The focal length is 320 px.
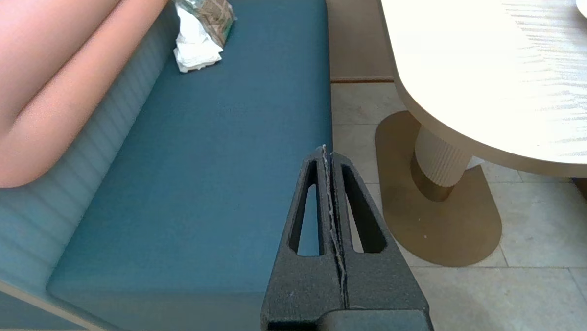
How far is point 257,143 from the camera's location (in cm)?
69.5

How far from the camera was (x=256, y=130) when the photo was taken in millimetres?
724

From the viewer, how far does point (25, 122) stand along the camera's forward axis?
48.8cm

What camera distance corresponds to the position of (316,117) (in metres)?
0.730

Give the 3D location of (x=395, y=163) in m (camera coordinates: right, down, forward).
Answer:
(0.364, -0.008, 1.149)

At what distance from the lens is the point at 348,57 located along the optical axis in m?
1.363

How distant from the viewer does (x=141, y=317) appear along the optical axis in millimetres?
598

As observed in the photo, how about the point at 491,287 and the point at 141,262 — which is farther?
the point at 491,287

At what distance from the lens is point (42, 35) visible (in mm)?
529

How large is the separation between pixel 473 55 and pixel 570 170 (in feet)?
0.615

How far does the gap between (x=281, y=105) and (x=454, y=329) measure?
2.396ft

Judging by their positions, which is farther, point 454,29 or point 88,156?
point 88,156

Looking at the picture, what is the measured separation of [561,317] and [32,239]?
1.193 m

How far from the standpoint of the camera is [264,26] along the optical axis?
104.1 centimetres

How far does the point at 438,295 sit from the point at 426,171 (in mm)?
359

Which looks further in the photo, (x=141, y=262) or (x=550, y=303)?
(x=550, y=303)

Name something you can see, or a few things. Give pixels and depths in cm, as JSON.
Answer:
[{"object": "blue bench seat", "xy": [202, 163], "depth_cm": 66.8}]

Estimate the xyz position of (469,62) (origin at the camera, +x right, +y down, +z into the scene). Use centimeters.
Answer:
(22.0, -12.8, 40.0)
